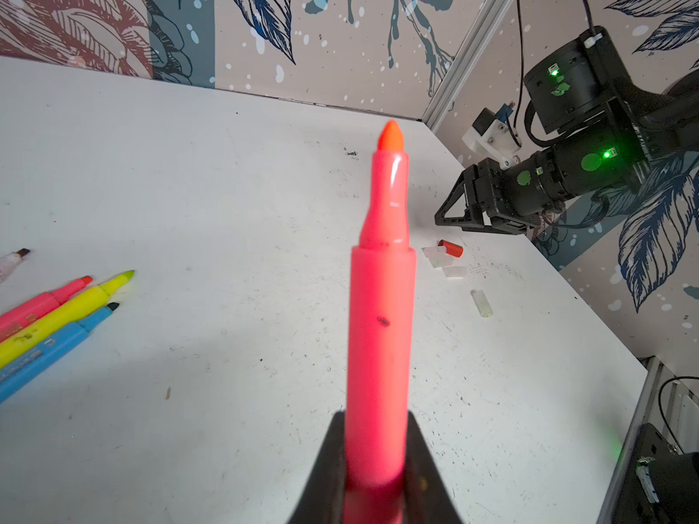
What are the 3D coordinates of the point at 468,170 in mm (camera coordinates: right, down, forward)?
(140, -101, 335)

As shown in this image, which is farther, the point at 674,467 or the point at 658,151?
the point at 674,467

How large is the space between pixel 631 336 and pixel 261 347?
28.09 inches

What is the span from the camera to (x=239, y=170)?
0.397 metres

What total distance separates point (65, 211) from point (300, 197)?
230 mm

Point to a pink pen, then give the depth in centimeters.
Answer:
(380, 317), 6.1 centimeters

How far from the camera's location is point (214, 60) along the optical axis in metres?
0.497

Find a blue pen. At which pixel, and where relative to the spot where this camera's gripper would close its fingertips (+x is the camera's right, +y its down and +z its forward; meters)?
[22, 376], offset (-0.206, 0.017, 0.103)

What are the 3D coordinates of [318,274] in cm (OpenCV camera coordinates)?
(-3.4, 1.3, 34.5)

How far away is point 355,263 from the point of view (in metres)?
0.064

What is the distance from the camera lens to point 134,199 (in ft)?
1.029

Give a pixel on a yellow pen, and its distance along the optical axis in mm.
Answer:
[44,326], 215 mm

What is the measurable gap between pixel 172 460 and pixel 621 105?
430 mm

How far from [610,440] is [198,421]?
48.2 centimetres

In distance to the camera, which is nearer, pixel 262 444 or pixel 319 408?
pixel 262 444

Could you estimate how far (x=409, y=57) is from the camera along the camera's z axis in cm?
66.7

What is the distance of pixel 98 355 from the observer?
0.228 metres

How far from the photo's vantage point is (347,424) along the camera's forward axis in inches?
2.62

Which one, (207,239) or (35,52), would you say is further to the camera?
(35,52)

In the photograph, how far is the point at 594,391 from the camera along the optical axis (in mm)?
408
